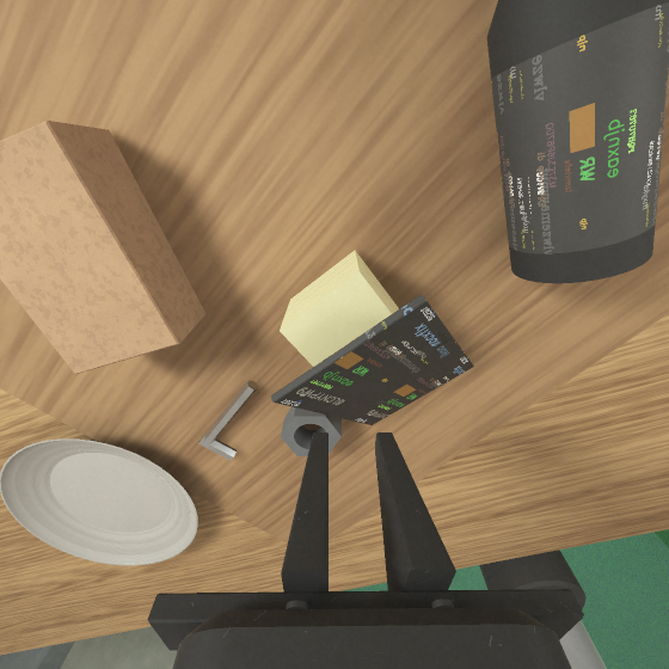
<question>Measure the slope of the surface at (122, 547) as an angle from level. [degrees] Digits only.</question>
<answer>26</answer>
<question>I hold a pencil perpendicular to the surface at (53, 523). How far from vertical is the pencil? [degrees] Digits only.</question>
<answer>26</answer>
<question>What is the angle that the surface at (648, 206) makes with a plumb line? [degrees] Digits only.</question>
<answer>62</answer>
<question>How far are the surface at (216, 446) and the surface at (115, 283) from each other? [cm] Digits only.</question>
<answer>15</answer>
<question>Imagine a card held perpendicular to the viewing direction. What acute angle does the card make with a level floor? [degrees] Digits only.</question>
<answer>27</answer>
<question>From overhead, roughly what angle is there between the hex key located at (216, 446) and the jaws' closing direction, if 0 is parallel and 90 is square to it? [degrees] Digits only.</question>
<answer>53</answer>
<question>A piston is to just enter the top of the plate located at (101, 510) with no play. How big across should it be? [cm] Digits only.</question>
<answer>16</answer>
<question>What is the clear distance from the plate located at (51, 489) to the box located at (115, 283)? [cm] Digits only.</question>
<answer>8</answer>
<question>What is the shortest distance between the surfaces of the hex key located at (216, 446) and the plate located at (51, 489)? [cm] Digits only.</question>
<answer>3</answer>
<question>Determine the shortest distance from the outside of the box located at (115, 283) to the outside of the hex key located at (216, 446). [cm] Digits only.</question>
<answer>6</answer>
